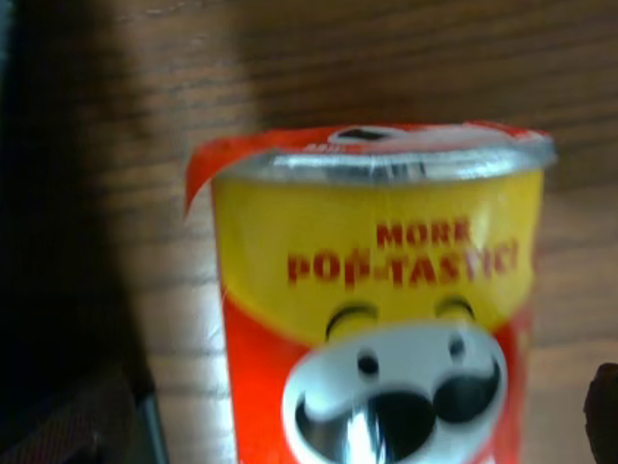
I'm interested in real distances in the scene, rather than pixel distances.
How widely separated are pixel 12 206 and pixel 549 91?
15.7 centimetres

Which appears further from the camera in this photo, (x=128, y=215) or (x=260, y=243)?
(x=128, y=215)

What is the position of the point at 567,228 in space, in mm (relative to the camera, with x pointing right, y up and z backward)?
(74, 1, -129)

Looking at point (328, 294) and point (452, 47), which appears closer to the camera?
point (328, 294)

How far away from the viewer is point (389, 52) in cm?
12.4

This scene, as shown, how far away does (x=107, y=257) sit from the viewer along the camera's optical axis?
150mm

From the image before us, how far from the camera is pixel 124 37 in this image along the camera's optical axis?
0.132 meters

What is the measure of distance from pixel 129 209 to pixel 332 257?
0.306ft

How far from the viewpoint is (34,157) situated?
0.145 m

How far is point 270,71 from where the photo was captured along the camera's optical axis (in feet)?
0.423

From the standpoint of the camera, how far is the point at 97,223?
0.148 metres

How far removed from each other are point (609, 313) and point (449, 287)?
0.311 feet

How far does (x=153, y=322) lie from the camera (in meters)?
0.154

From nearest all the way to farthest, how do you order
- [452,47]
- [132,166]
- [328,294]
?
[328,294], [452,47], [132,166]

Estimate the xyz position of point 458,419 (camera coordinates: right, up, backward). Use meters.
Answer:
(0.025, -0.031, -0.077)

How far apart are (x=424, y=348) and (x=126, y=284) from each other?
0.108 metres

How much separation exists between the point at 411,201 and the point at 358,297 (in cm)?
1.7

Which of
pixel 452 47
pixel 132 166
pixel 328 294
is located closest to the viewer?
pixel 328 294

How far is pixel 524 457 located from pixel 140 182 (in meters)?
0.149

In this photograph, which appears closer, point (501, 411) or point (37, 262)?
point (501, 411)

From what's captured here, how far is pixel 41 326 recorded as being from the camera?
0.160 m

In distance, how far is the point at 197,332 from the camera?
0.153 meters

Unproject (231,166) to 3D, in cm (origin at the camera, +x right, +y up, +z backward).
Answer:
(-1.2, 1.0, -7.5)
